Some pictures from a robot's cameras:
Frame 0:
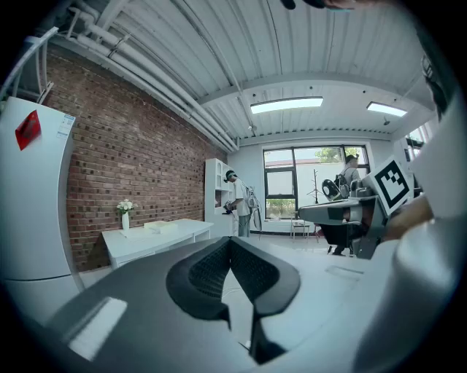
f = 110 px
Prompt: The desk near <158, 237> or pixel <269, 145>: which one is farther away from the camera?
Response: pixel <269, 145>

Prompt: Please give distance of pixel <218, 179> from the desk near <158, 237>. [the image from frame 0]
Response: 5.2 ft

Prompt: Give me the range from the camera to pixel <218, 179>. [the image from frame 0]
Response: 7.4 ft

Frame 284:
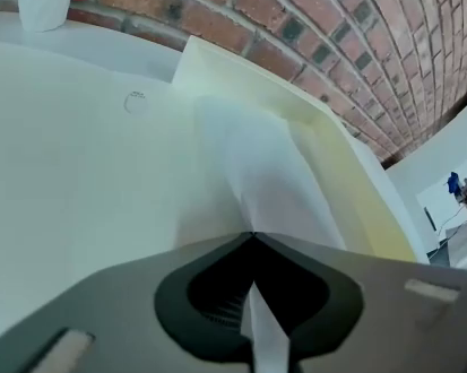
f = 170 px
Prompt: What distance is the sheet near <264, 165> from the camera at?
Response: 0.5 ft

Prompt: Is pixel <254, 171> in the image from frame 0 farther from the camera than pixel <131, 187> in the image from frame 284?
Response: yes

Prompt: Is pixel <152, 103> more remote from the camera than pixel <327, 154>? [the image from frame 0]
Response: no

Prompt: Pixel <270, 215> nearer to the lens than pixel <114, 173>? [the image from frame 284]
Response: no

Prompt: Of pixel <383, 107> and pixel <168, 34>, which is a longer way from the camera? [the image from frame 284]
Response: pixel <383, 107>

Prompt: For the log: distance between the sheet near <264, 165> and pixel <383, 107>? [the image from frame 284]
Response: 1.9 ft

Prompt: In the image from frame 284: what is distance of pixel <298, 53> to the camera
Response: 0.7 ft

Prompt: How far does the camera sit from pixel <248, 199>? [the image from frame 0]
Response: 6.0 ft

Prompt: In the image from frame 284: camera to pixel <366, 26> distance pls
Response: 0.6 ft

